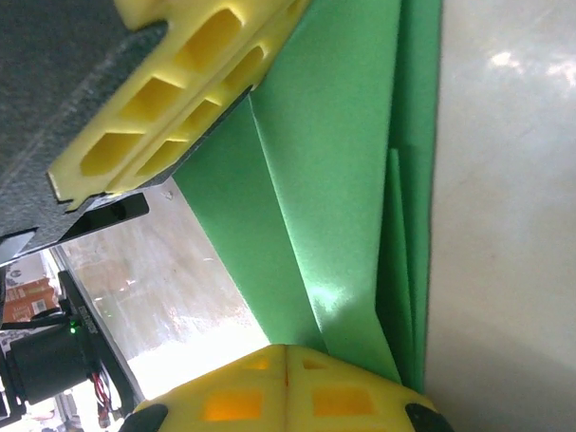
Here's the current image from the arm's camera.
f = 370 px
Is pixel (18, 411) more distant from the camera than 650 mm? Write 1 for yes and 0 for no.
0

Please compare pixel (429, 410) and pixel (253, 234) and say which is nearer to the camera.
Pixel (429, 410).

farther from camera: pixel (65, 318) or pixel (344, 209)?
Pixel (65, 318).

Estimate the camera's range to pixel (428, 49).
Roughly 55 mm.

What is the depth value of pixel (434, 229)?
Roughly 62 mm.

